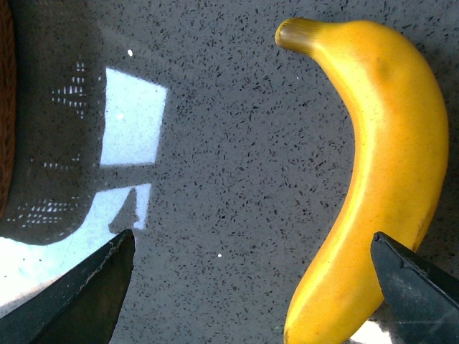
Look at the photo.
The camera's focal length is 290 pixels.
(1) Distance between end-effector fingertips and the wicker basket at 8,155? Tell me briefly.
Solution: 10.7 inches.
